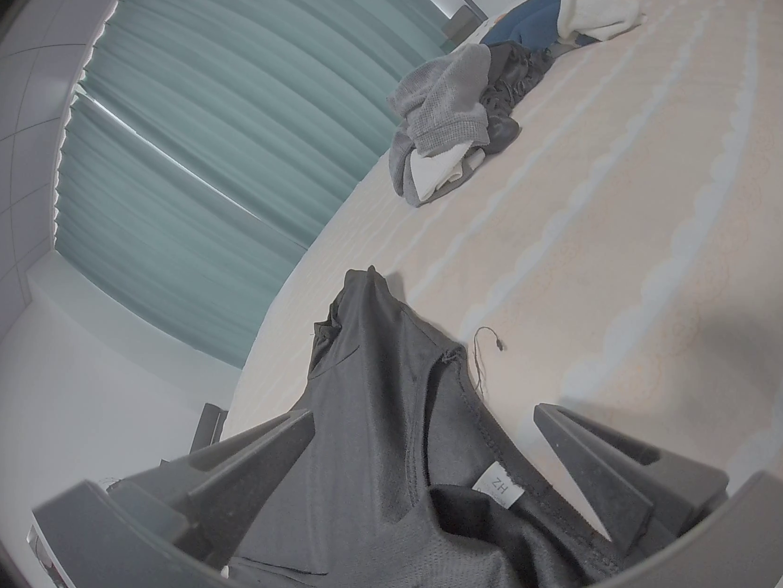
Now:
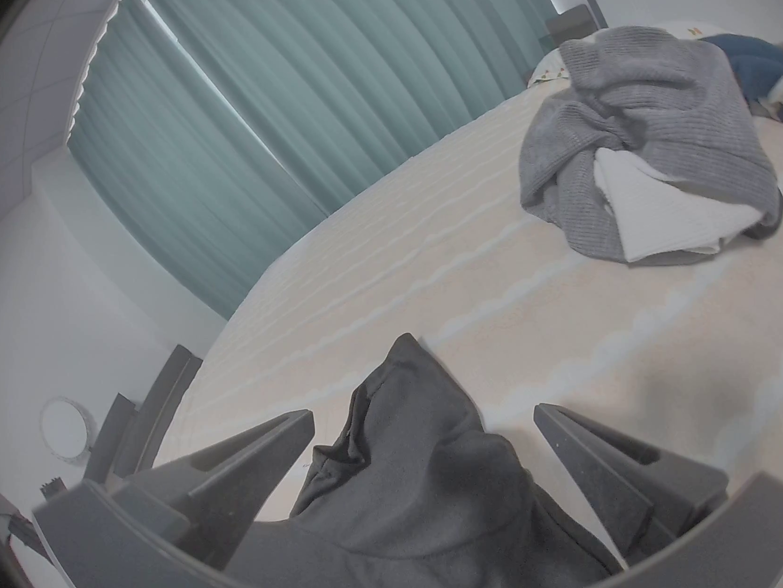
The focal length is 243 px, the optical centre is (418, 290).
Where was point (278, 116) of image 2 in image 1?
[244, 178]
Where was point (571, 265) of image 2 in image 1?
[410, 215]
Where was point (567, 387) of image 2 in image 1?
[399, 263]
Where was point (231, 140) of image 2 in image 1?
[209, 209]
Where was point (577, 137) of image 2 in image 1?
[402, 150]
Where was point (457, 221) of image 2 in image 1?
[374, 217]
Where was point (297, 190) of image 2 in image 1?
[277, 235]
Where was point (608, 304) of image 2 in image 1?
[418, 224]
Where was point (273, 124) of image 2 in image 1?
[241, 186]
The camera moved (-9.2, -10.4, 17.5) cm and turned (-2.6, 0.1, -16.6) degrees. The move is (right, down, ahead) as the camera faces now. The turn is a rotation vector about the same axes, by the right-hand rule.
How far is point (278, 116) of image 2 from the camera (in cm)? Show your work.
In image 1: (244, 178)
Lens distortion: too large to triangulate
Depth ≈ 101.6 cm
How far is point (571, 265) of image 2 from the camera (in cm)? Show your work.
In image 1: (410, 215)
Lens distortion: too large to triangulate
Depth ≈ 16.3 cm
